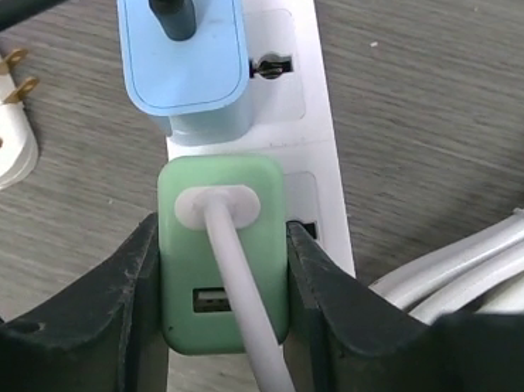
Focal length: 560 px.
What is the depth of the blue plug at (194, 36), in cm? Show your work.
True size ≈ 2.7 cm
Edges: (121, 45), (244, 31)
Apparent size = √((244 - 121)² + (45 - 31)²) = 124 px
Depth = focal length · true size / apparent size = 560 · 2.7 / 124 = 12.2 cm
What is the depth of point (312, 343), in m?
0.092
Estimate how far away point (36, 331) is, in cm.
7.3
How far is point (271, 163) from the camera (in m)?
0.115
